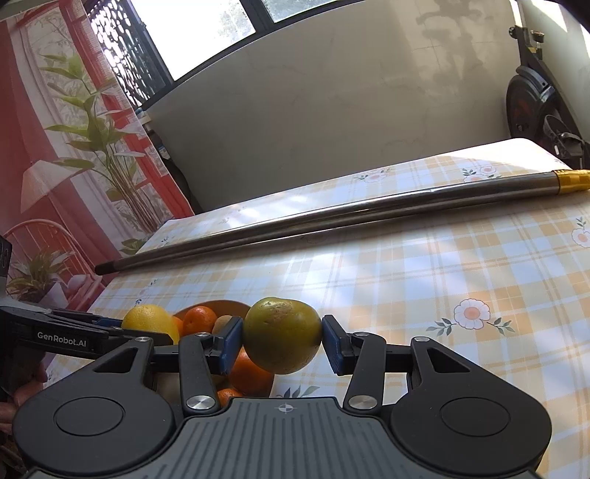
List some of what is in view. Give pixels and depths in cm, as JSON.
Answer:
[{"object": "green-yellow citrus fruit", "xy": [282, 334], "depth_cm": 12.3}, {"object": "bowl", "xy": [218, 306], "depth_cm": 28.1}]

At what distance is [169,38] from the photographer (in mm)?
1276

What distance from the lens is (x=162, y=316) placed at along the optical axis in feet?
0.747

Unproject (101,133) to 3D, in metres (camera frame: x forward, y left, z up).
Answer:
(0.812, 0.696, 0.479)

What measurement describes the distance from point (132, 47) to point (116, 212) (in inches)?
60.27

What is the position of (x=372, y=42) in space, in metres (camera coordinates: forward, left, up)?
(0.952, -0.425, 1.015)

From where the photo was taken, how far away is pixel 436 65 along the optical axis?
913mm

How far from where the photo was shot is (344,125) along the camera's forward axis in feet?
4.213

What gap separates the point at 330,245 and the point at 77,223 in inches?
35.43

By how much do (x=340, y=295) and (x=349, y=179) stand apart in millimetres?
275

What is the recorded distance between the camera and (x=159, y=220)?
105.0 centimetres

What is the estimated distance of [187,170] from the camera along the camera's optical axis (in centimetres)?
175.5

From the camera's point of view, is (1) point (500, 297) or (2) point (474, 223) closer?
(1) point (500, 297)

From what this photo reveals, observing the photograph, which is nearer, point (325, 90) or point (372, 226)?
point (372, 226)

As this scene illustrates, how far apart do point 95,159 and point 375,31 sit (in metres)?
1.335

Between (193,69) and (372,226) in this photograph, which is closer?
(372,226)

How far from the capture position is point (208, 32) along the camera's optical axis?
1.223 meters

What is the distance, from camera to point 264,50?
3.685 ft
